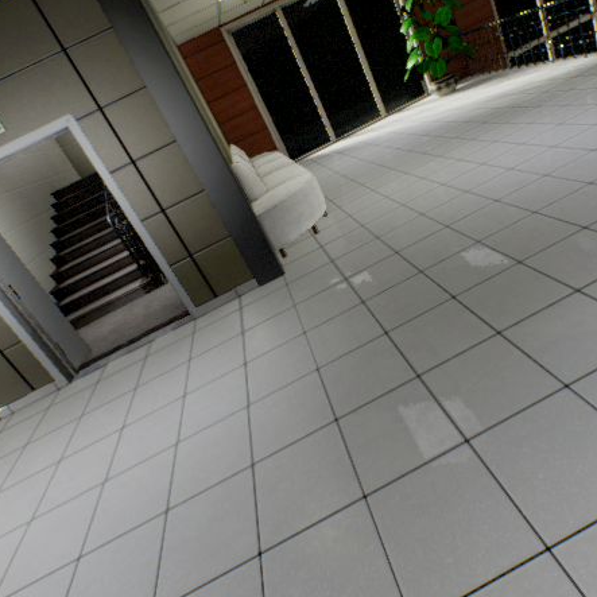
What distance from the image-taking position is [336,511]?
1945mm

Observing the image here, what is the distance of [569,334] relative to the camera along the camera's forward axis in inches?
82.8

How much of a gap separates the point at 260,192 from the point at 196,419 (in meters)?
2.99

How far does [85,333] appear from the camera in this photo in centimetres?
581

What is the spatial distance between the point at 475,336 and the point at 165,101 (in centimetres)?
313

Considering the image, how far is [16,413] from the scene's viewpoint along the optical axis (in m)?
4.56

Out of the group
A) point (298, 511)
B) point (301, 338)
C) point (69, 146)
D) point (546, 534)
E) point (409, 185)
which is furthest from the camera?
point (69, 146)

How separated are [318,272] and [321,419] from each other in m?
1.88

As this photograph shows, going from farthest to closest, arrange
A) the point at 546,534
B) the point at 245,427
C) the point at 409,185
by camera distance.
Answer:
the point at 409,185 → the point at 245,427 → the point at 546,534

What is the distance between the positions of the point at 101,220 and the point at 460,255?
19.3ft

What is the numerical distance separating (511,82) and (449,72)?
9.67 ft

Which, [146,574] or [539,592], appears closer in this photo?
[539,592]

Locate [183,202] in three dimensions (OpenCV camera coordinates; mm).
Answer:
(-1066, -920, 4028)

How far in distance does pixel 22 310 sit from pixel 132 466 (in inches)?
92.6

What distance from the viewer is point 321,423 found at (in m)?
2.42

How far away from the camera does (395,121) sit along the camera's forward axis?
29.2 ft

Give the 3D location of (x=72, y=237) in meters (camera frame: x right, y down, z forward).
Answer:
(-3.63, -1.02, 7.07)

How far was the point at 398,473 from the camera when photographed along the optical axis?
195 centimetres

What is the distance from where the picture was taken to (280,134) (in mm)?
9875

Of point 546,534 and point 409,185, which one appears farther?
point 409,185

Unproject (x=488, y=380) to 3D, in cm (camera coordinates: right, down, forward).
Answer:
(93, 39, 211)

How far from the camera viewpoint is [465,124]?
20.4 feet

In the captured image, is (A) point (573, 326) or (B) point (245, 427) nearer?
(A) point (573, 326)
